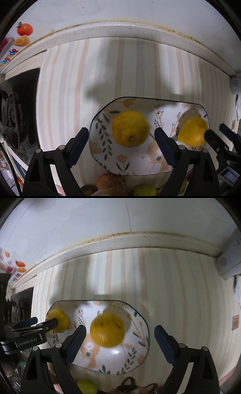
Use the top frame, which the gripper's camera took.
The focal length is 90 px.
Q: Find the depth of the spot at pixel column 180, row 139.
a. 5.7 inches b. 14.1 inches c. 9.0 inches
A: a.
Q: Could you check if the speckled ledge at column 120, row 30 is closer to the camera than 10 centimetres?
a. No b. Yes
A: a.
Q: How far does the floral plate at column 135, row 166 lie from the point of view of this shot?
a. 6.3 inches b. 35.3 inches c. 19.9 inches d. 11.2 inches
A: a.
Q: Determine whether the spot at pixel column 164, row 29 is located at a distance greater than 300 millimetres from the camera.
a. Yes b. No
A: b.
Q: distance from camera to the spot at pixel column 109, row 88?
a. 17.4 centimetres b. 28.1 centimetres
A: a.
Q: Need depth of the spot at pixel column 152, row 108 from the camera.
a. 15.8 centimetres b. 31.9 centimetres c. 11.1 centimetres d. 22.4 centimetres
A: a.
